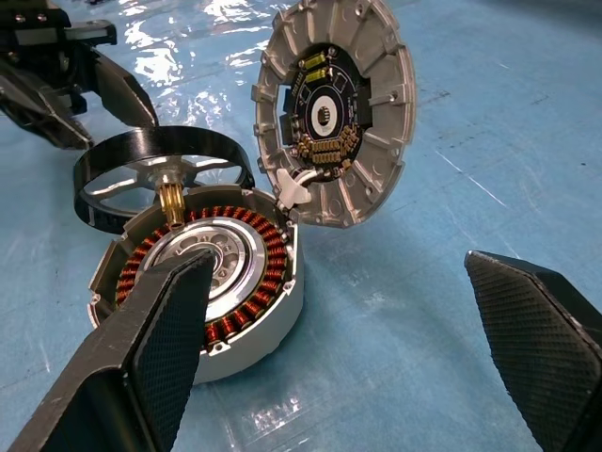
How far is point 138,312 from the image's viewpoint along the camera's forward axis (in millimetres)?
68

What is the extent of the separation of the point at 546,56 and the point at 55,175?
40.3 centimetres

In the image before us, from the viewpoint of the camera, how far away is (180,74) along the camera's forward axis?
0.364 metres

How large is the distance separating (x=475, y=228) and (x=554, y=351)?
0.139 metres

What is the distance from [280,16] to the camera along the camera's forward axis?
0.483 feet

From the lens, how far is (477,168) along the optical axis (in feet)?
0.745

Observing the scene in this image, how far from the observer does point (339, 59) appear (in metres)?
0.137

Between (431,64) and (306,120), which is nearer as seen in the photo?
(306,120)

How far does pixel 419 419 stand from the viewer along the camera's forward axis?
0.140 meters

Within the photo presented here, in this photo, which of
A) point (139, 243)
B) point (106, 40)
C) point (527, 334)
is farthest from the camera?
point (106, 40)

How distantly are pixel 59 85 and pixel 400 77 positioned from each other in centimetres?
20.4

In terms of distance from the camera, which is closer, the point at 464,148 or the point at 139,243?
the point at 139,243

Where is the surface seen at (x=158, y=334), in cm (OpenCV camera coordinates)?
(-2.5, 1.9, 6.7)

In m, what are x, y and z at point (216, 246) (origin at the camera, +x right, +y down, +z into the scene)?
(-0.035, 0.009, 0.165)

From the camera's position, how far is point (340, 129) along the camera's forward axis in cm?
14.2

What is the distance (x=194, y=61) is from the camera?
381mm

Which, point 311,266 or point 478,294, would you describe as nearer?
point 478,294

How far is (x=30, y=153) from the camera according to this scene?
296 millimetres

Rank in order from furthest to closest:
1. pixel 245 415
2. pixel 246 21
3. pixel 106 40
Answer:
1. pixel 246 21
2. pixel 106 40
3. pixel 245 415

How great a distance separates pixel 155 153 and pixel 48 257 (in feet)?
0.360

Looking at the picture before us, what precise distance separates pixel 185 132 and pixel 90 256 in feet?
0.329

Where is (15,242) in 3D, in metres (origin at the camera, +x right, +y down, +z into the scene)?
(-0.176, 0.010, 0.229)
